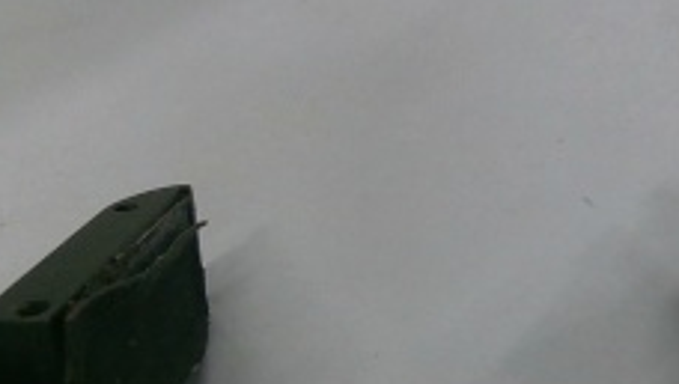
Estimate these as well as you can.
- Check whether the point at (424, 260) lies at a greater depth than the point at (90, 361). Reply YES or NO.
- YES.
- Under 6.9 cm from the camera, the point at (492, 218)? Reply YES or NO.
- NO.
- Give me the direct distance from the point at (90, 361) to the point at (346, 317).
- Around 4.5 cm.
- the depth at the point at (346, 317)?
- Around 10.3 cm.
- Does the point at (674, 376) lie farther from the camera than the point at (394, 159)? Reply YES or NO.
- NO.
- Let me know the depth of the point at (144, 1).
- Around 14.0 cm.
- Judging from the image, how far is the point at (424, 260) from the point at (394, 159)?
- Around 2.0 cm.
